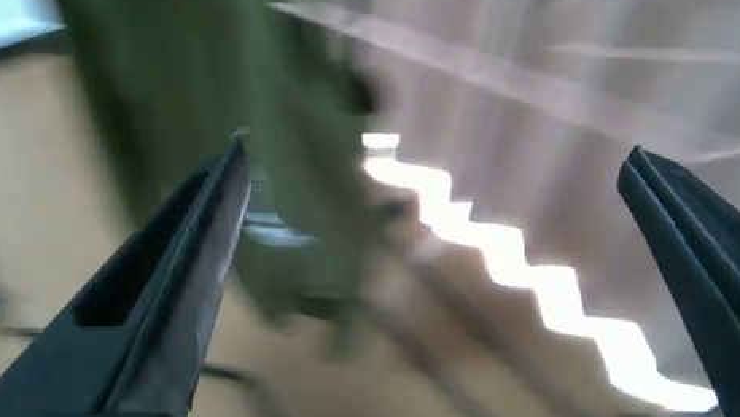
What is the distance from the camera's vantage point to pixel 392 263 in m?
1.193

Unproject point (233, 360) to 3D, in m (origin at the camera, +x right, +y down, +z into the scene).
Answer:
(-0.274, 0.307, 1.087)

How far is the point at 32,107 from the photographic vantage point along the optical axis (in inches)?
62.76

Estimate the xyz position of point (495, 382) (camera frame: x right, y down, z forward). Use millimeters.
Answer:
(249, 342, 1026)

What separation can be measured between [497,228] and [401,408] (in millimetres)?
429

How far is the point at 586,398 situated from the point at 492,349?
0.654 ft

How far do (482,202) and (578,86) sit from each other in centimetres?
41.8

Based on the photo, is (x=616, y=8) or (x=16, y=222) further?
(x=16, y=222)

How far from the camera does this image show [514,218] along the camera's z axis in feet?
3.560

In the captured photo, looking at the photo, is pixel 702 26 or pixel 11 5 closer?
pixel 702 26

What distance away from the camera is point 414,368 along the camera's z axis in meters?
1.058

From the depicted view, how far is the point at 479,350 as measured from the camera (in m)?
1.065

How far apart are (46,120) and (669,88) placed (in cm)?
161.8

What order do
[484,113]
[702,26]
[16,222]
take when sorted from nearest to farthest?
[702,26]
[484,113]
[16,222]

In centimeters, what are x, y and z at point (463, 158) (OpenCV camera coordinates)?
(20.0, -10.6, 109.1)

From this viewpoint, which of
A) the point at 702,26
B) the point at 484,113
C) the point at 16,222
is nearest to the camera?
the point at 702,26

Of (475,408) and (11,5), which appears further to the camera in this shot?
(11,5)

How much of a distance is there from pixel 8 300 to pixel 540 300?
1.196 meters

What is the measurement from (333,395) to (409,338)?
188 millimetres

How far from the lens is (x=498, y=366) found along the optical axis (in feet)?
3.429

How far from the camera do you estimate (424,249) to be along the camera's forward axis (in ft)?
3.956

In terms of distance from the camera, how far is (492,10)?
796 mm

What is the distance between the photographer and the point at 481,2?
0.802m
